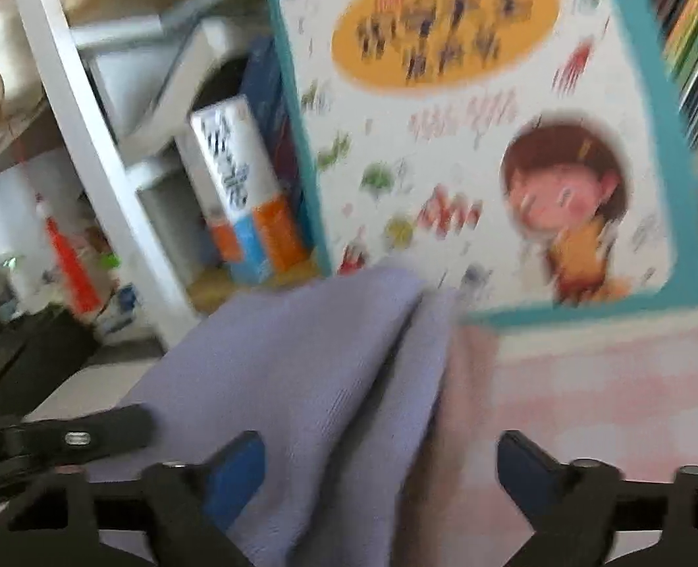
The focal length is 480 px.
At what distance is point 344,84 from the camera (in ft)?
0.97

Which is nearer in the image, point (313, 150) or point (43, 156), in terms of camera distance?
point (313, 150)

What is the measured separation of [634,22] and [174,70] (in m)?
0.32

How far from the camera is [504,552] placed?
0.15 metres

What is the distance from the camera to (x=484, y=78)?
25.6 cm

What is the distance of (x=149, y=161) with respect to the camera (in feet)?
1.30

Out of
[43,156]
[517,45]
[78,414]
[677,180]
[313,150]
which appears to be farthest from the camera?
[43,156]

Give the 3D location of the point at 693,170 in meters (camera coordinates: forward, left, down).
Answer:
(0.211, -0.182, -0.064)

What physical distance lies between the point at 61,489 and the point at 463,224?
0.807 ft

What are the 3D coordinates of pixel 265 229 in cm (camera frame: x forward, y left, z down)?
(38.5, 6.6, -4.3)

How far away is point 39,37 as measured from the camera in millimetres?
324

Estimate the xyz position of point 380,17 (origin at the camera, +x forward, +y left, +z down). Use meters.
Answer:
(0.277, -0.017, -0.168)

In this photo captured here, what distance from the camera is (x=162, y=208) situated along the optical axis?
413mm

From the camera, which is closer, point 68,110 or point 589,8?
point 589,8

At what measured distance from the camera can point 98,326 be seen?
23.20 inches

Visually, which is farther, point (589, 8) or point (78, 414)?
point (78, 414)

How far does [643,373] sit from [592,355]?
1.22 inches

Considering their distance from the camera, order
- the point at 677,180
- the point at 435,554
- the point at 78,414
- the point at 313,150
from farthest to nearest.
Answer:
the point at 78,414 > the point at 313,150 > the point at 677,180 > the point at 435,554

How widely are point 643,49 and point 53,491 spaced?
30.3cm

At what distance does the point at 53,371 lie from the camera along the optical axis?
1.643 ft

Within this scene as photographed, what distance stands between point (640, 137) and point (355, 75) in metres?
0.17

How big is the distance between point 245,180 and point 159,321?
0.15 meters

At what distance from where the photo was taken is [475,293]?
0.913ft
